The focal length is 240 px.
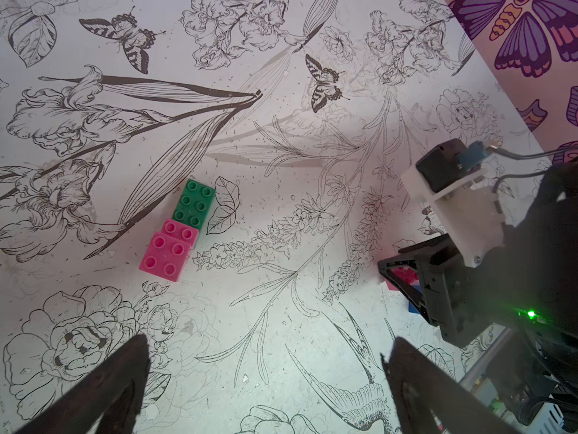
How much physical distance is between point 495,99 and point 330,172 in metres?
0.380

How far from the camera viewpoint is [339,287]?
29.8 cm

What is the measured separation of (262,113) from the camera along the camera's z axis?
0.317m

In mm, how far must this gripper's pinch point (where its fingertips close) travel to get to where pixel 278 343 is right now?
184

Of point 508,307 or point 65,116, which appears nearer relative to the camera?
point 508,307

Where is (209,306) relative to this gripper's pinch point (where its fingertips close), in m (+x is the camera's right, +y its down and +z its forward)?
(-0.075, 0.038, 0.153)

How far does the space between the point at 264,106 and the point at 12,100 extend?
27.2 centimetres

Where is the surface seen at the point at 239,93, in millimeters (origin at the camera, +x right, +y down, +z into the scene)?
(-66, -152, 313)

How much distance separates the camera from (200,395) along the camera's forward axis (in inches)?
9.05

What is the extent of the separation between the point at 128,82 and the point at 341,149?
0.912 feet

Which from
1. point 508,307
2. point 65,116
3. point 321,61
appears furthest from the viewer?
point 321,61

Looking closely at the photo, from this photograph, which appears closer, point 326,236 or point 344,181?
point 326,236

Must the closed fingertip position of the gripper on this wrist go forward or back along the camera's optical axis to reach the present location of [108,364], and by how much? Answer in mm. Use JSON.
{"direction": "back", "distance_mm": 21}

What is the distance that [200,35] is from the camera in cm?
31.4

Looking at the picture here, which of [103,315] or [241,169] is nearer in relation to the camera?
[103,315]

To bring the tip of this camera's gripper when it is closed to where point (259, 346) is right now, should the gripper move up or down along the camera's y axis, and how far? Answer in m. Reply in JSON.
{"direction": "down", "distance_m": 0.078}

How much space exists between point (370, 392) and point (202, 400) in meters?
0.181

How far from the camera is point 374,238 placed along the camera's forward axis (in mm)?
329

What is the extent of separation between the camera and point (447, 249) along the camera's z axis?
0.223 metres

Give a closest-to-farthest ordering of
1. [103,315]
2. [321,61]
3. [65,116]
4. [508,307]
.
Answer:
[508,307], [103,315], [65,116], [321,61]

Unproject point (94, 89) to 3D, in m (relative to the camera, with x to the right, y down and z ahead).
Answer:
(-0.221, -0.136, 0.257)

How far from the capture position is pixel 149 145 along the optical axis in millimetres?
263

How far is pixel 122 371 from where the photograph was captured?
0.247 ft

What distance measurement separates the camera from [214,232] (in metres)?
0.266

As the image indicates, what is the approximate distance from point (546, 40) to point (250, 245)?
590 millimetres

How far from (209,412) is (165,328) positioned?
3.32 inches

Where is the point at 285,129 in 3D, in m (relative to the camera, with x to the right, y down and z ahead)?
(-0.006, -0.110, 0.323)
